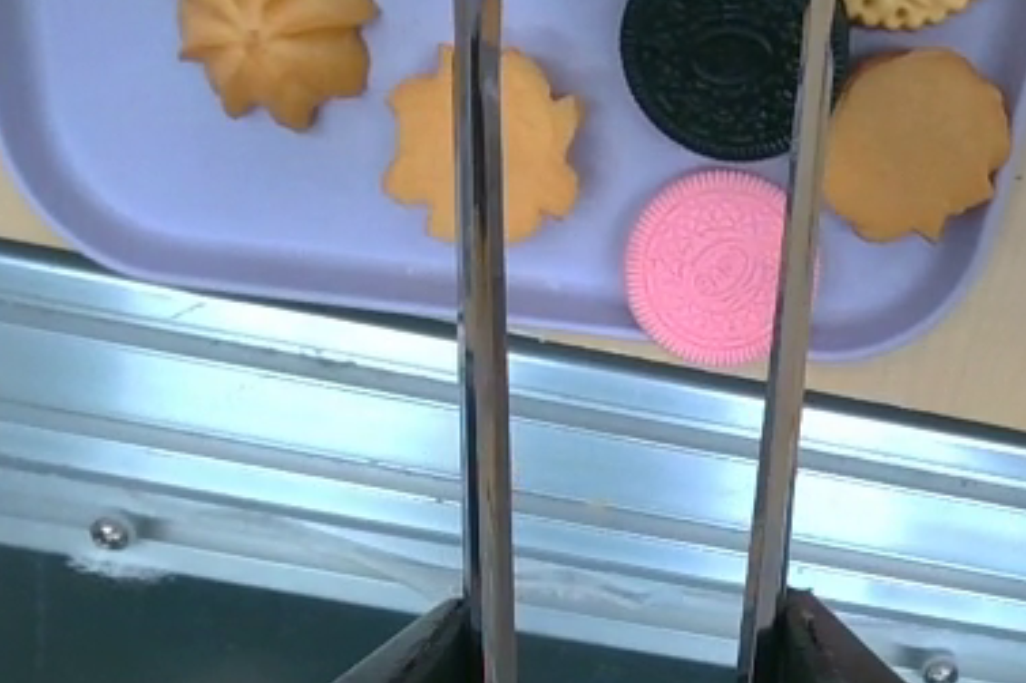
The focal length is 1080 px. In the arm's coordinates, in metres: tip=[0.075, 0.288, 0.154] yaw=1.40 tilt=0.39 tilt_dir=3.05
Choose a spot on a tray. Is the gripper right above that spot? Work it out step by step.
Tray: at (63, 82)
Going straight down, the gripper lands at: (660, 347)
Offset right in the picture ≈ -0.132 m
Offset up in the picture ≈ 0.057 m
Picture right, in the arm's axes = (cos(yaw), sin(yaw)) = (cos(1.40), sin(1.40)) = (0.170, 0.985)
Picture up, in the arm's axes = (-sin(yaw), cos(yaw)) = (-0.985, 0.170)
Move = offset right × picture right + offset up × picture up = -0.132 × (0.170, 0.985) + 0.057 × (-0.985, 0.170) = (-0.079, -0.120) m
Target = tip + move = (0.075, 0.288) + (-0.079, -0.120) = (-0.004, 0.168) m
Length of the move = √((-0.079)² + (-0.120)²) = 0.144 m
Lined up (within 0.02 m)? 0.144 ≥ 0.02, so no
